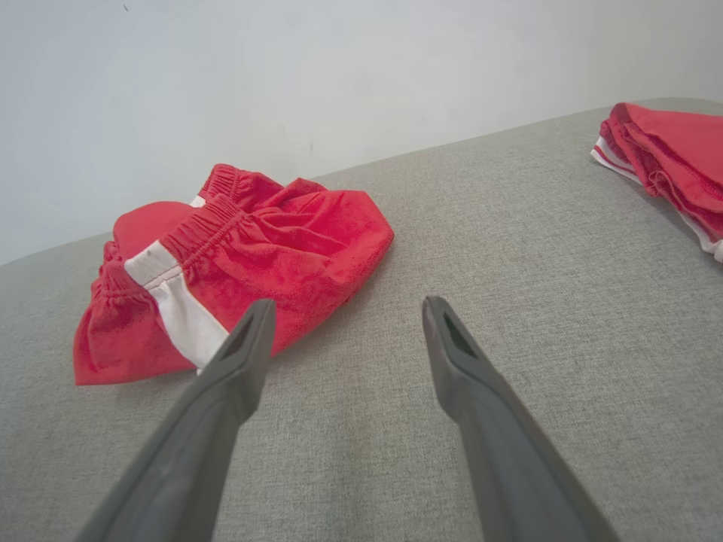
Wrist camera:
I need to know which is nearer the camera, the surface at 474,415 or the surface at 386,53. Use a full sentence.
When the surface at 474,415 and the surface at 386,53 are compared by distance to the camera, the closer is the surface at 474,415.
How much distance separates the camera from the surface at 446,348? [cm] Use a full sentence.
Seen from the camera, the surface at 446,348 lies at a depth of 8.7 cm.
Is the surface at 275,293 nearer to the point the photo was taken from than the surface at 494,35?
yes
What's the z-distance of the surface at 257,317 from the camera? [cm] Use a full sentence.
The surface at 257,317 lies at roughly 10.1 cm from the camera.
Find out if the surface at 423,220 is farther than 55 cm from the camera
no
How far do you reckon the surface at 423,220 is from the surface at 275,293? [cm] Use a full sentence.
The distance separating the surface at 423,220 and the surface at 275,293 is roughly 14.9 cm.
